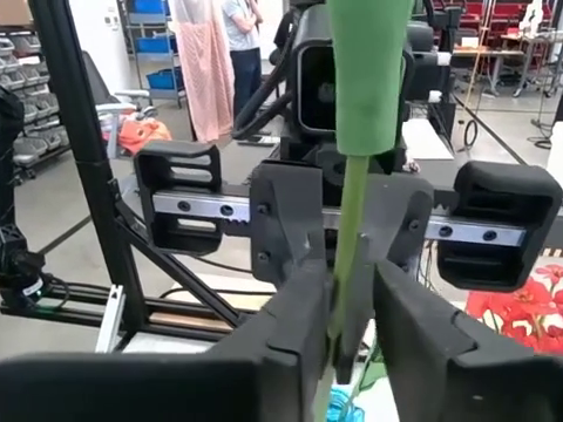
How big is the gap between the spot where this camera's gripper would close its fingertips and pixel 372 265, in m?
0.020

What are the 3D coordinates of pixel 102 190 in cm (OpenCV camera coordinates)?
(-25.6, -3.0, 56.8)

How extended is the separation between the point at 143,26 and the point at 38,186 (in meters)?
2.841

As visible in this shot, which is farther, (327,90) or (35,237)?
(35,237)

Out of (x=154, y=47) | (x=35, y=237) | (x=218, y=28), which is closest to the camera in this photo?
(x=35, y=237)

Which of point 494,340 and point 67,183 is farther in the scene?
point 67,183

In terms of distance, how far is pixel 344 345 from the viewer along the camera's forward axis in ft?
0.368

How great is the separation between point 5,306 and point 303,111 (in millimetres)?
819

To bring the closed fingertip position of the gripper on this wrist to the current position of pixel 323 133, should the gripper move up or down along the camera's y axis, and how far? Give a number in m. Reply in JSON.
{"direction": "up", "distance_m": 0.055}

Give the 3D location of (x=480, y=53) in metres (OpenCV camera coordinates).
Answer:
(2.757, -2.190, 5.018)

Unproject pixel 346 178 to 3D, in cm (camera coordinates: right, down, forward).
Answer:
(1.7, -0.9, 10.0)

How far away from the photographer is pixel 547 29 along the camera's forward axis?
15.428ft

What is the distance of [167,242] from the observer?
0.645 ft

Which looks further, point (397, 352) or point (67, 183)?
point (67, 183)

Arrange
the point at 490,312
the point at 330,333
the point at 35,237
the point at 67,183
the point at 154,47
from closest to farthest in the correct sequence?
the point at 330,333 < the point at 490,312 < the point at 35,237 < the point at 67,183 < the point at 154,47

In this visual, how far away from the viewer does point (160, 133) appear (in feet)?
9.963

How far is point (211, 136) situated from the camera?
4.698 metres

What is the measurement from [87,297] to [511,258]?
0.790 m

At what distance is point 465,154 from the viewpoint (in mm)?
3942

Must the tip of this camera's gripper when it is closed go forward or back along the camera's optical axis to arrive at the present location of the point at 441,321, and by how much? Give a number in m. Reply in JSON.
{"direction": "back", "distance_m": 0.040}

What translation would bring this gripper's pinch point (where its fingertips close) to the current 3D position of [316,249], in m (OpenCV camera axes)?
(-0.007, -0.005, 0.032)

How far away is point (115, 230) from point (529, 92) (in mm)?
6146

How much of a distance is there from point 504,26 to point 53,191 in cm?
575.8

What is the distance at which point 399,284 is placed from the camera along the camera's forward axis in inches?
3.48

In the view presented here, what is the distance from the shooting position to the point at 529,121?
491.7 centimetres

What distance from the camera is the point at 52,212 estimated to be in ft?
9.906

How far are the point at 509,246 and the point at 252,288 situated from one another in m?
0.647
